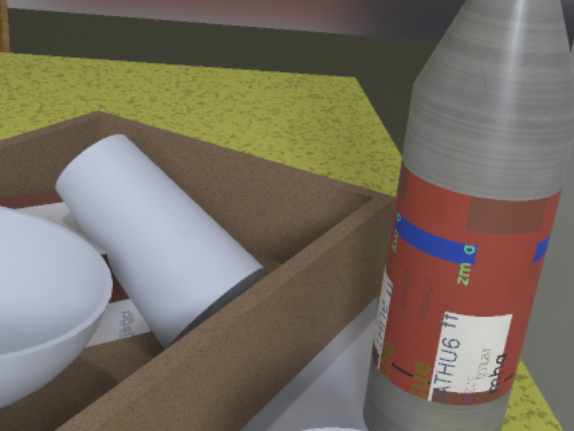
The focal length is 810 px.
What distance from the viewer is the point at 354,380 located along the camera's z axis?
18.60 inches

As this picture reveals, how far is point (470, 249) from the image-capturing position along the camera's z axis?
0.358 meters

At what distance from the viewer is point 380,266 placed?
553 millimetres

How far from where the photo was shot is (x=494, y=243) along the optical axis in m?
0.356

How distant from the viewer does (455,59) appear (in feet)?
1.129

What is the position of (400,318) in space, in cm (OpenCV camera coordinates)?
(5.5, 5.0, 39.1)

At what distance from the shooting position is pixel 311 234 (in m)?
0.572

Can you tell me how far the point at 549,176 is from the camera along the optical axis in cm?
35.0

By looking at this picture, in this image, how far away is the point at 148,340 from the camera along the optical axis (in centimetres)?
49.0

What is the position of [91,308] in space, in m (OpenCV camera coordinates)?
(-0.092, 0.044, 0.383)

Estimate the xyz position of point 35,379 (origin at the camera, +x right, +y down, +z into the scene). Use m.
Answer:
(-0.101, 0.066, 0.329)

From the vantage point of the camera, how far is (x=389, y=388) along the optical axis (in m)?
0.408
